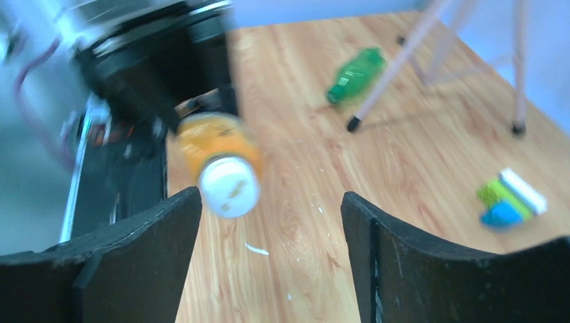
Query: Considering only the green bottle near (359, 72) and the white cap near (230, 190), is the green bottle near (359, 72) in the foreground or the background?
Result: the background
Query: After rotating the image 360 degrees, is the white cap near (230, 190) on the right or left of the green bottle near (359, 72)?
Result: left
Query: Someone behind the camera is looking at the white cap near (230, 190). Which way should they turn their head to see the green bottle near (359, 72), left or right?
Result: right
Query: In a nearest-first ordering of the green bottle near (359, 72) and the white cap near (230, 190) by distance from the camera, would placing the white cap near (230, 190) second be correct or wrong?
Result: wrong
